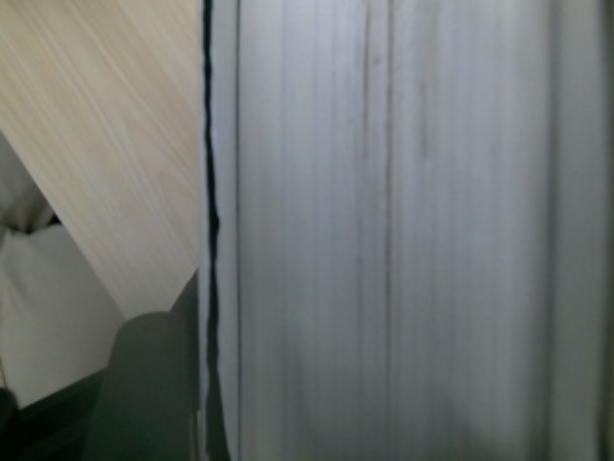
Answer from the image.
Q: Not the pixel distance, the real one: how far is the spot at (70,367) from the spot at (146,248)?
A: about 14.8 centimetres
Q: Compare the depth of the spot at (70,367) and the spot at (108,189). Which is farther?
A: the spot at (70,367)
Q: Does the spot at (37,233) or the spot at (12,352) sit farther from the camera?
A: the spot at (37,233)
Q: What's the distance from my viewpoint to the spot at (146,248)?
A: about 26.1 centimetres
